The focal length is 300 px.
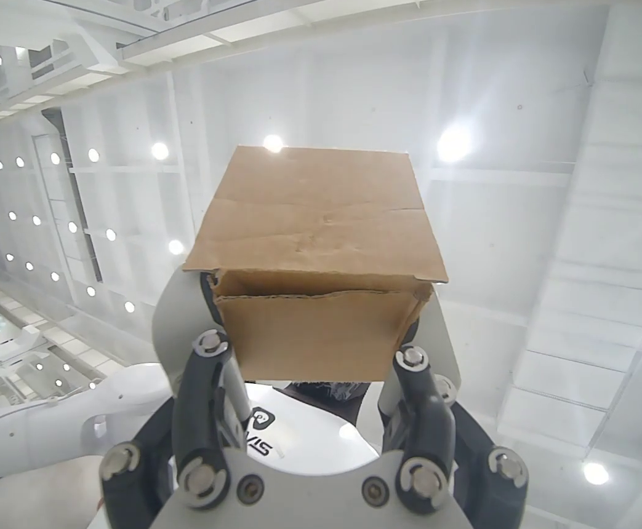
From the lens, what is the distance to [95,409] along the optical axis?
15.04 inches

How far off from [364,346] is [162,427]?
7.3 centimetres

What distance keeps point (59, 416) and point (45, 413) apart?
0.018 meters

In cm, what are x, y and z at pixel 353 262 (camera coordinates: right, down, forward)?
(1.0, -0.1, 9.1)

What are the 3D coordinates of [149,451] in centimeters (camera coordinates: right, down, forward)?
(-4.4, 4.8, 6.9)

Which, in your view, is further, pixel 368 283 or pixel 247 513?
pixel 368 283

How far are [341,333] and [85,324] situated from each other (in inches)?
302.37

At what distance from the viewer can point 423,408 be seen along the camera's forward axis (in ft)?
0.233

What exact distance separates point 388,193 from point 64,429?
19.95 inches

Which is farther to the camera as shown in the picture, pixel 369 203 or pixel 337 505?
pixel 369 203

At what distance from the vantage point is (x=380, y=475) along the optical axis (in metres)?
0.058

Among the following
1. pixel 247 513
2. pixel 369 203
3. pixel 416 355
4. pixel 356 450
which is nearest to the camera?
pixel 247 513

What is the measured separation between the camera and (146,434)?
0.073 metres

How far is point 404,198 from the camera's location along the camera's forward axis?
111 mm

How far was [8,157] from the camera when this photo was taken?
5288 millimetres

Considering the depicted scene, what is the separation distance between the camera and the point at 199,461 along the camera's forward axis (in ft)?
0.193

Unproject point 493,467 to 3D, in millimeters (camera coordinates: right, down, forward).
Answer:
(41, 47, 64)

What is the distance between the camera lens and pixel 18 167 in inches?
209.89

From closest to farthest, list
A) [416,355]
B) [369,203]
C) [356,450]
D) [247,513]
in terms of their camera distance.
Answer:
[247,513] < [416,355] < [369,203] < [356,450]

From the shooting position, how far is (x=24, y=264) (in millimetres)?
5784

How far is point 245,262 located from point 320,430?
0.999 ft

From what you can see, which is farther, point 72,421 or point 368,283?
point 72,421

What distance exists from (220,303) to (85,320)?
765.1cm
